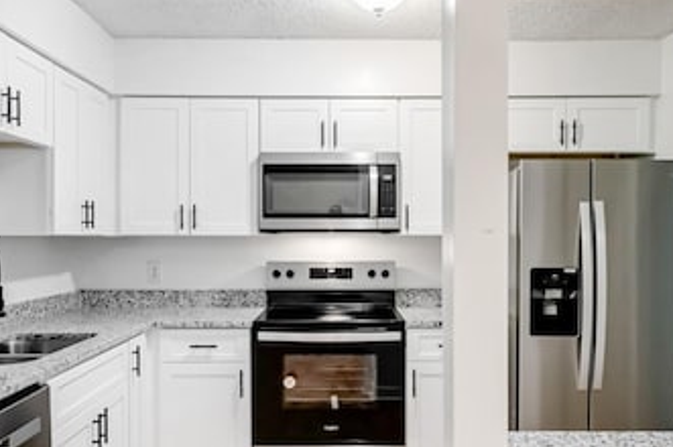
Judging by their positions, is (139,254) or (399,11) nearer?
(399,11)

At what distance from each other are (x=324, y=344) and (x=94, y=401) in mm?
1110

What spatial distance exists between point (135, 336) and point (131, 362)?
4.8 inches

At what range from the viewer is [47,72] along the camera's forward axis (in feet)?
9.00

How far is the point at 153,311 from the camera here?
11.9ft

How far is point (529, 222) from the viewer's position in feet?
9.62

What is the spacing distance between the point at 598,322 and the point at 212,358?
1822 mm

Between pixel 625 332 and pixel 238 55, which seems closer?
pixel 625 332

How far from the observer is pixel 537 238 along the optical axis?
115 inches

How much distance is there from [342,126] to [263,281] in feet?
3.33

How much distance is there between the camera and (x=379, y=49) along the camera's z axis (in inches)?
140

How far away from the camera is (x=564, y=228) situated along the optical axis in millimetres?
2915

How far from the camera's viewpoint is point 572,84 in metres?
3.55

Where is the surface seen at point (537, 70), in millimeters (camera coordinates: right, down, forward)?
(1083, -817, 3560)

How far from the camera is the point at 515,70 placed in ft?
11.7

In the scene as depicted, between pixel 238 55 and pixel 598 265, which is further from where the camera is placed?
pixel 238 55

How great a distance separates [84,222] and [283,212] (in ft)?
3.20

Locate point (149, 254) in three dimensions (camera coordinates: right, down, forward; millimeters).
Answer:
(-1095, 192, 3827)

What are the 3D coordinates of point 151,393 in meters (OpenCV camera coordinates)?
(-0.91, 0.84, 3.16)

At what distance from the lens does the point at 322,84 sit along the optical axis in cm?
353

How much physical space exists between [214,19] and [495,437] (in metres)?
2.66
